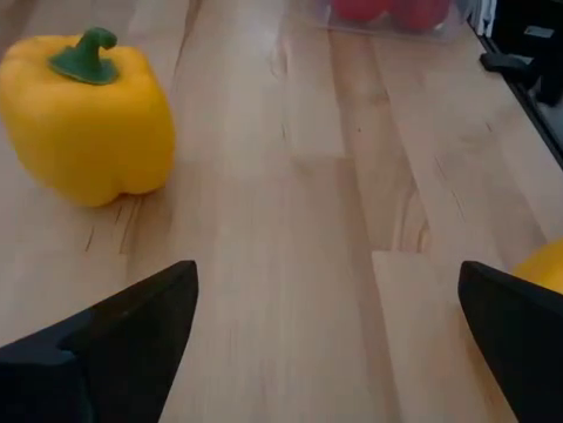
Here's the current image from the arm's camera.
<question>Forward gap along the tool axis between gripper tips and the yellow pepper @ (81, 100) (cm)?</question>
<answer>6.9</answer>
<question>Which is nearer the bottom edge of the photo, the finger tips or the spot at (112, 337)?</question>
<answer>the spot at (112, 337)</answer>
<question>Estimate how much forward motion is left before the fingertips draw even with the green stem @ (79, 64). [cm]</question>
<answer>8.4</answer>
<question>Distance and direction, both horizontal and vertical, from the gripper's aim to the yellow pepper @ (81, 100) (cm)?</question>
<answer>left 10.2 and up 4.6</answer>
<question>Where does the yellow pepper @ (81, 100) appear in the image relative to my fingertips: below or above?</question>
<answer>above</answer>
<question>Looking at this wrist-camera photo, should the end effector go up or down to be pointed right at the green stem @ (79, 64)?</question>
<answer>up</answer>
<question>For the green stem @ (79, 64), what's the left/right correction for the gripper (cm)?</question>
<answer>left 10.9</answer>
